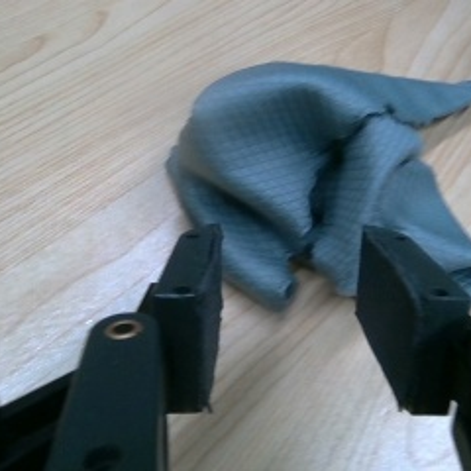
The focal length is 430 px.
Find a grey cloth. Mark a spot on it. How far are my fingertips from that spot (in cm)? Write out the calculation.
Where the fingertips would meet: at (285, 264), depth ≈ 11.4 cm
Grey cloth: at (297, 167), depth ≈ 14.8 cm
Forward = object depth − fingertip depth = 14.8 − 11.4 = 3.4 cm
Right of the fingertips ≈ 0.7 cm
Down from the fingertips ≈ -3.1 cm
Distance = √(forward² + right² + down²) = √(3.4² + 0.7² + (-3.1)²) = 4.7 cm
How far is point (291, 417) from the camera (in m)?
0.127
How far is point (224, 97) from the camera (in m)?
0.141
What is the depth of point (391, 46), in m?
0.229
